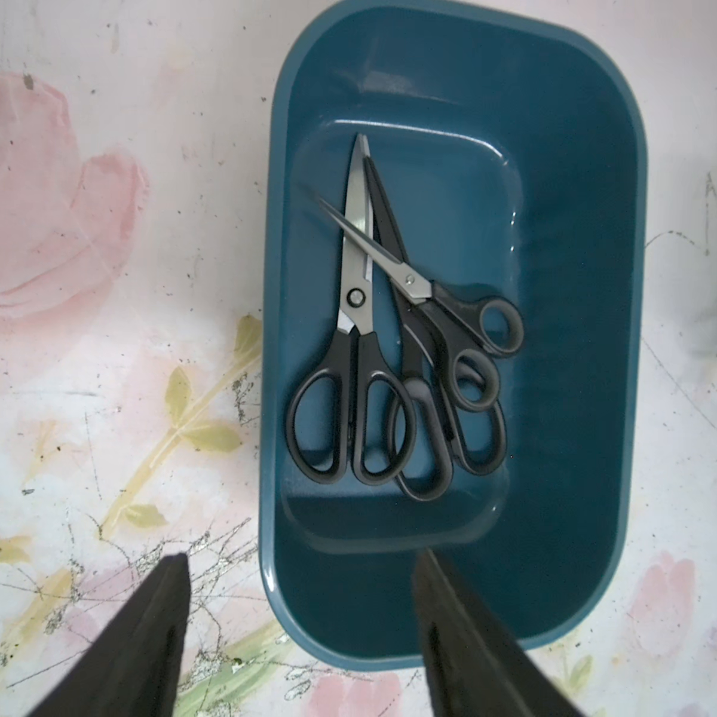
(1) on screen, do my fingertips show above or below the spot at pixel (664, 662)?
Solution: above
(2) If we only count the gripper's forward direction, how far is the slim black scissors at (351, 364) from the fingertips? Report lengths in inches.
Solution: ~5.0 in
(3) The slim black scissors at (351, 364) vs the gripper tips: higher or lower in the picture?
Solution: higher
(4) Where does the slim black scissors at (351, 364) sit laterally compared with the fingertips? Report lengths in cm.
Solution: right 2.5 cm
